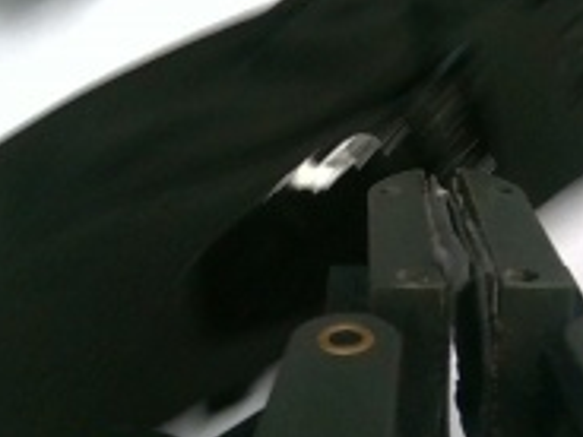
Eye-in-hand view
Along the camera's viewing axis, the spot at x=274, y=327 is 15 centimeters out.
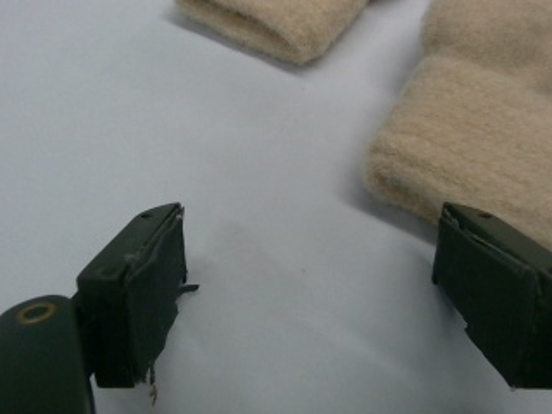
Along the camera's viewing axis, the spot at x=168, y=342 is 10 centimeters out.
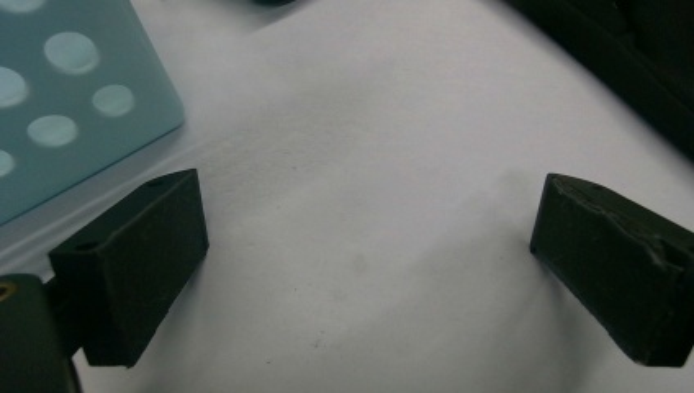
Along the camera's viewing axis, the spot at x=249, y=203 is 10 centimeters out.
